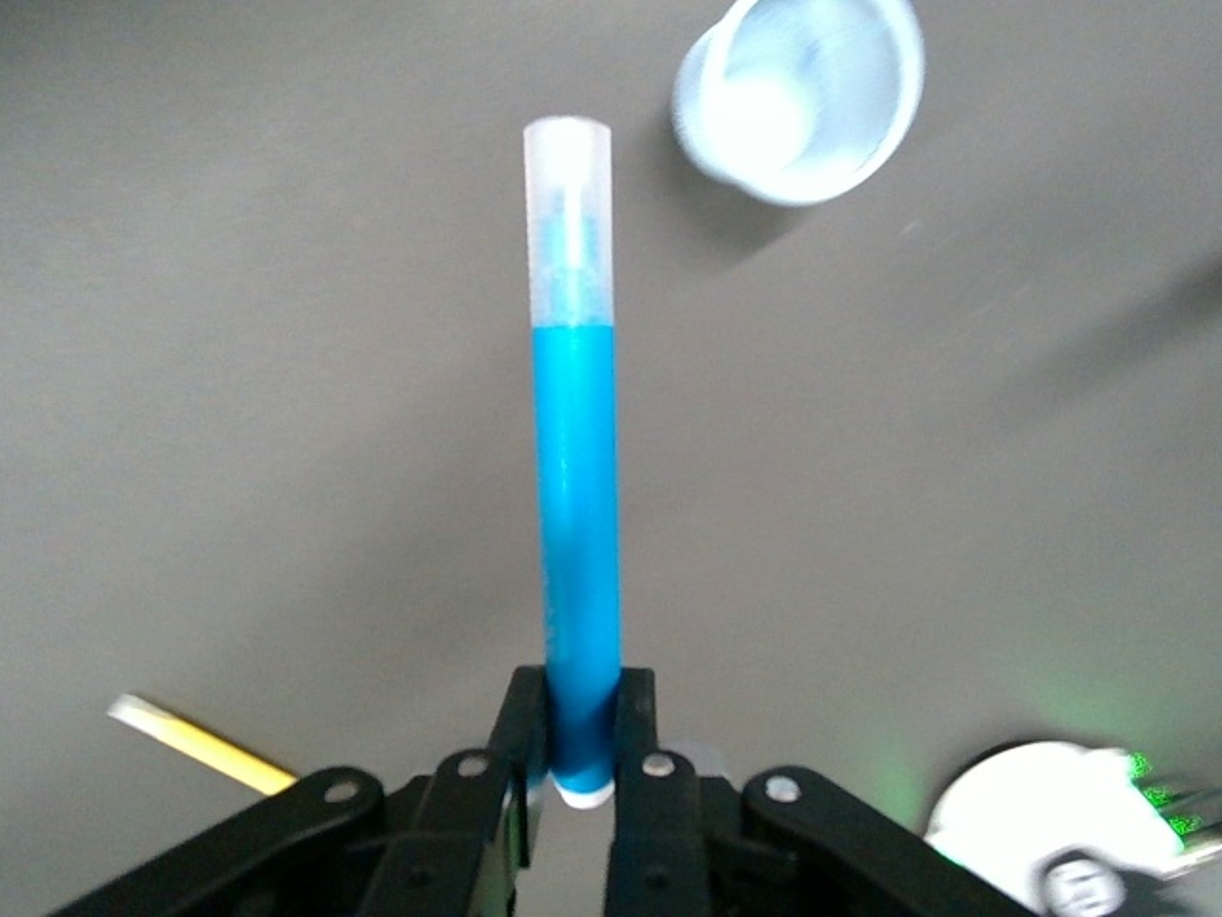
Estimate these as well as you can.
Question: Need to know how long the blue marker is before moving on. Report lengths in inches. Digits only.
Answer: 5.1

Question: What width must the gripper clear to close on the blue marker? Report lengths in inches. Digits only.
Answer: 0.6

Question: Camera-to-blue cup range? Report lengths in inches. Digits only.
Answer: 15.3

